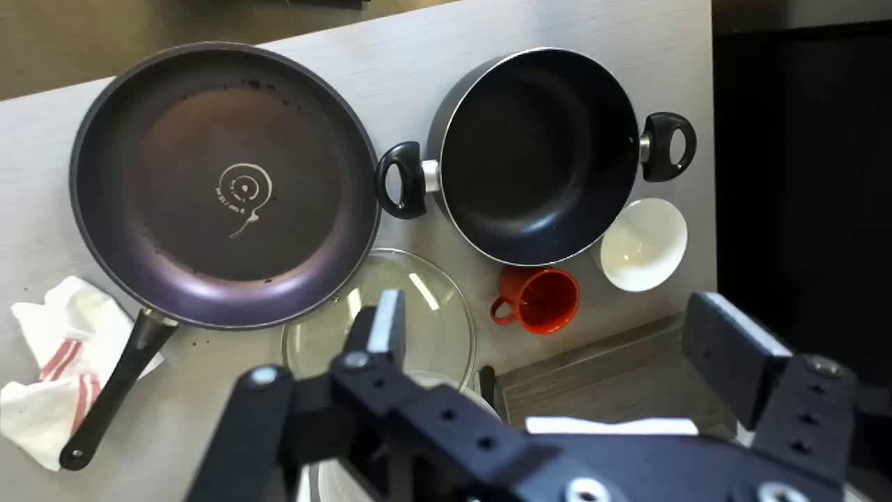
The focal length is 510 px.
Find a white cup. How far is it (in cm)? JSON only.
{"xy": [644, 244], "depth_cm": 75.0}
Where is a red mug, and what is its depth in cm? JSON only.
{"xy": [548, 302], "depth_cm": 71.4}
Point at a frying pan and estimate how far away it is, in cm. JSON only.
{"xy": [230, 189], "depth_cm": 59.2}
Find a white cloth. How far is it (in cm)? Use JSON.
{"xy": [72, 344], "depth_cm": 57.4}
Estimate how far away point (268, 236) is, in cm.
61.7
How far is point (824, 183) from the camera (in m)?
0.737
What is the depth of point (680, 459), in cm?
9.0
